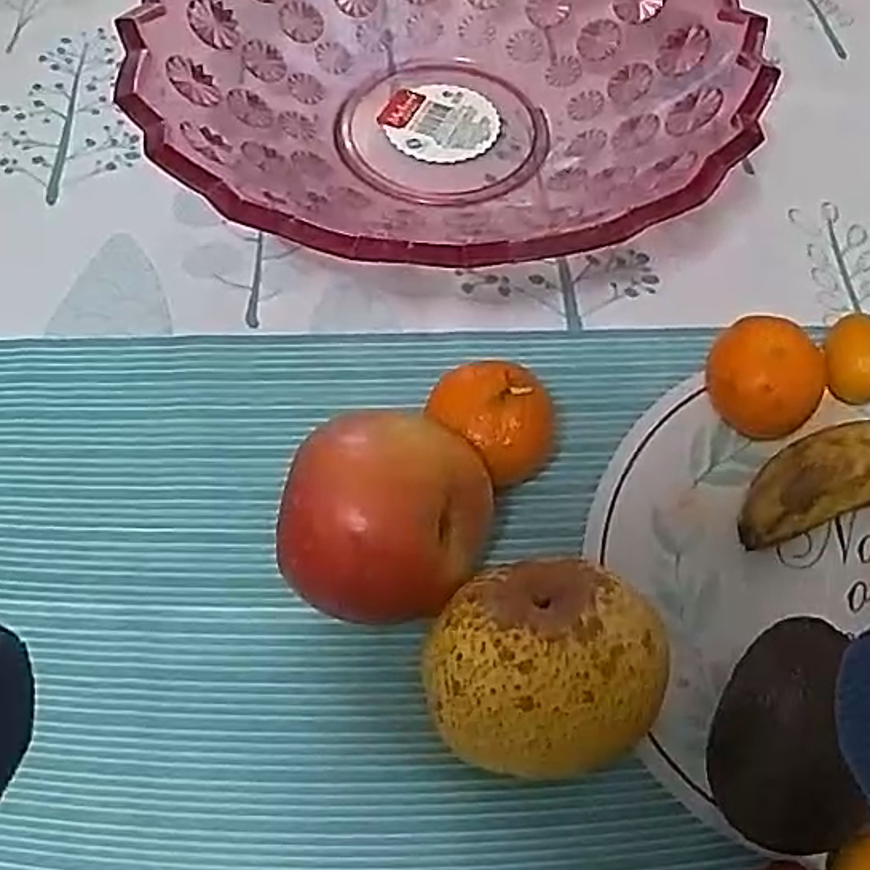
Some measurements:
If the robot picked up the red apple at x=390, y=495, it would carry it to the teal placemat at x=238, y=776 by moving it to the left in the frame.
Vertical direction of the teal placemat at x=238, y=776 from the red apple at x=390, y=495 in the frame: down
